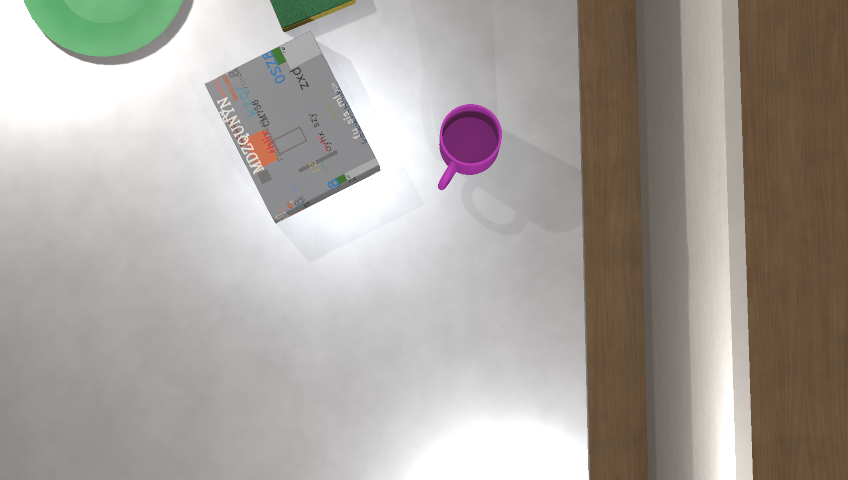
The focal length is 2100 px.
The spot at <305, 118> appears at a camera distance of 2.73 meters.
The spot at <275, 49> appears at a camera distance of 2.74 meters.
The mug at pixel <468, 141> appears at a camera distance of 2.78 meters.
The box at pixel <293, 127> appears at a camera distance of 2.73 meters.
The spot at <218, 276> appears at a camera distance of 2.77 meters.
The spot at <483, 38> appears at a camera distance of 2.80 meters.
